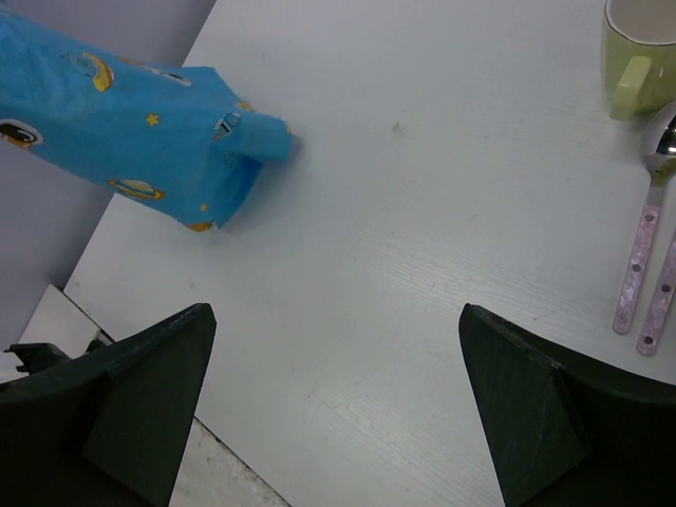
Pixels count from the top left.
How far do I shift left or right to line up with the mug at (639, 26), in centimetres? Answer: Estimate: 22.9 centimetres right.
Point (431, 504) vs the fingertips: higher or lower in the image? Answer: In the image, point (431, 504) appears lower than the fingertips.
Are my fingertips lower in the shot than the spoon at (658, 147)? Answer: Yes.
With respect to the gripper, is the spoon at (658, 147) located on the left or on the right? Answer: I'd say right.
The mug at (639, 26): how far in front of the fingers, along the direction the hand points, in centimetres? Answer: The mug at (639, 26) is 25.2 centimetres ahead.
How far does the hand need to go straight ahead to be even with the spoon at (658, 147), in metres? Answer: About 0.225 metres along the axis.
